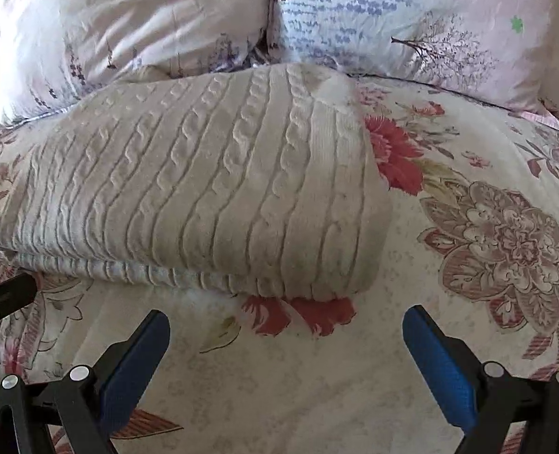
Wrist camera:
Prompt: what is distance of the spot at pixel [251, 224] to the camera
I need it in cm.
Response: 10.4 cm.

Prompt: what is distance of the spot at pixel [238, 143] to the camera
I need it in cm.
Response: 13.7 cm.

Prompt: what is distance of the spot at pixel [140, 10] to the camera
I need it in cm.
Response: 23.0 cm.

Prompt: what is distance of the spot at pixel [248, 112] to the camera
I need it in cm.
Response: 15.3 cm.

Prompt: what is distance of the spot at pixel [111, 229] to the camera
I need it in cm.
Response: 10.6 cm.

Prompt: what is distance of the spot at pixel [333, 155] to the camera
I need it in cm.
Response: 12.6 cm.

